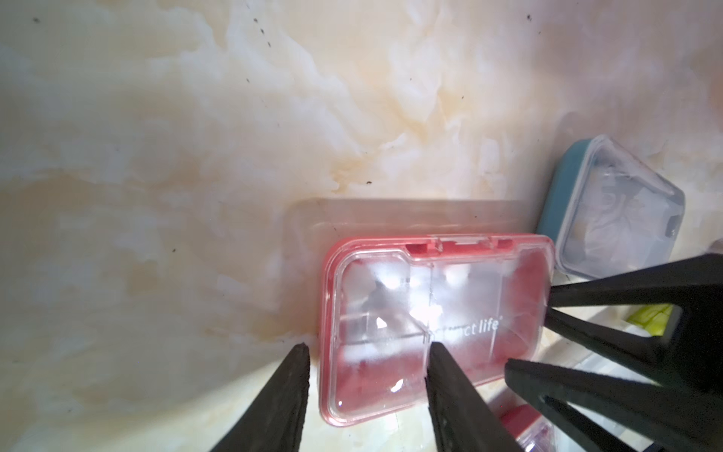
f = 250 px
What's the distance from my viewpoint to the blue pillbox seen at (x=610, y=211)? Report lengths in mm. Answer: The z-distance from the camera to the blue pillbox seen at (x=610, y=211) is 162 mm.
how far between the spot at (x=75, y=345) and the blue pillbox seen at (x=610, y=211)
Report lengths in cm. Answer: Measured in 3D, the distance from the spot at (x=75, y=345) to the blue pillbox seen at (x=610, y=211) is 26.4 cm.
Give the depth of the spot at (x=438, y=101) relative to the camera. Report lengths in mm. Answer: The spot at (x=438, y=101) has a depth from the camera of 107 mm.
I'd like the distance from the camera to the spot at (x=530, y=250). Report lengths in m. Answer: From where the picture was taken, the spot at (x=530, y=250) is about 0.118 m away.
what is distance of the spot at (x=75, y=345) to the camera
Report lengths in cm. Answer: The camera is separated from the spot at (x=75, y=345) by 7.5 cm.
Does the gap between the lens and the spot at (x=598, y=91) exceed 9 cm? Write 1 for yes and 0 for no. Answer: 1
